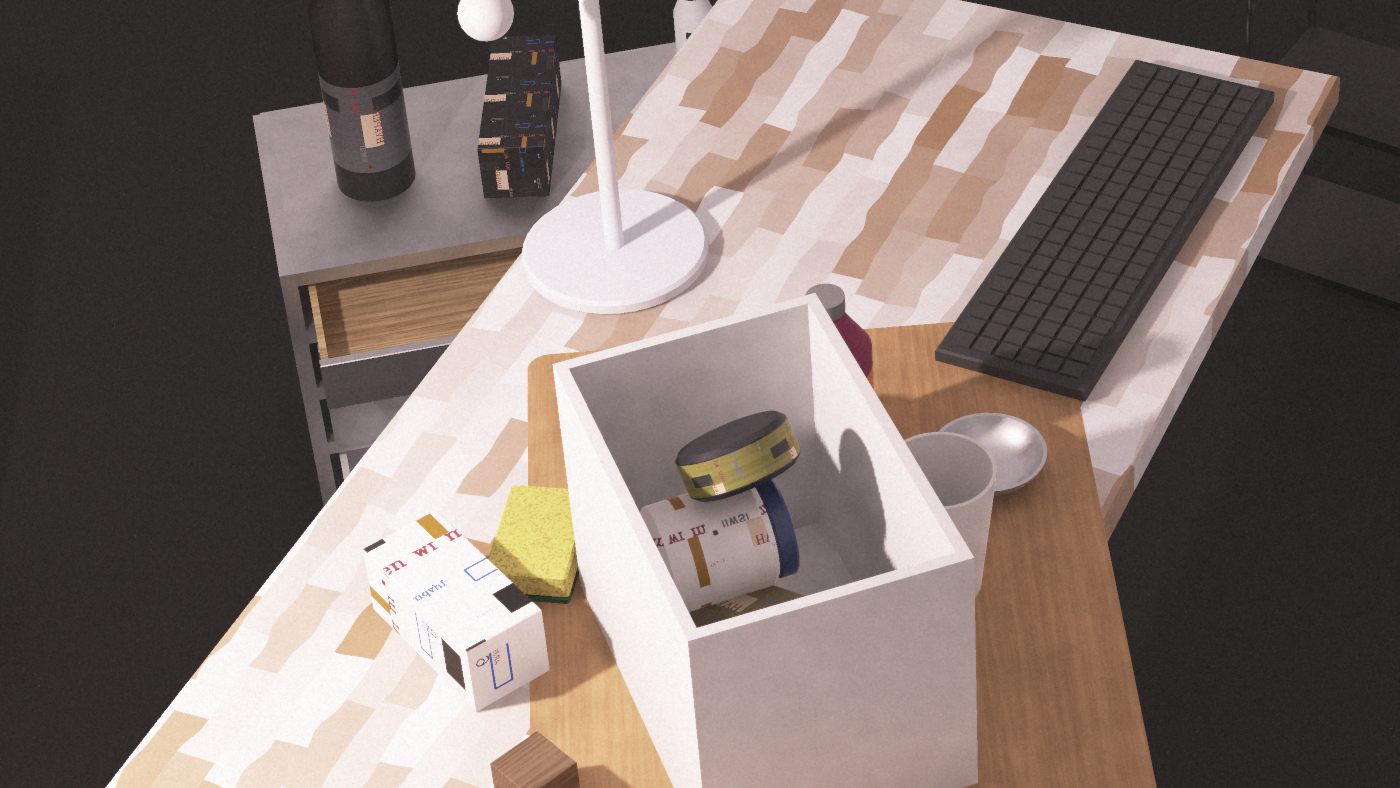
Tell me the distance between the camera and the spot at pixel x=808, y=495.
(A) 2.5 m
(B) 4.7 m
(A)
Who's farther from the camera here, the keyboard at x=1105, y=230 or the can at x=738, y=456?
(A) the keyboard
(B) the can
(A)
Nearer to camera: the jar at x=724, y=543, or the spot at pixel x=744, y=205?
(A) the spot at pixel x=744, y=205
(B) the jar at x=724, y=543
(B)
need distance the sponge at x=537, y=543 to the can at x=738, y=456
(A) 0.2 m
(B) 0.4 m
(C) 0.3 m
(C)
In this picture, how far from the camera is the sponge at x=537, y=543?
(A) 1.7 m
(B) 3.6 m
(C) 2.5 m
(C)
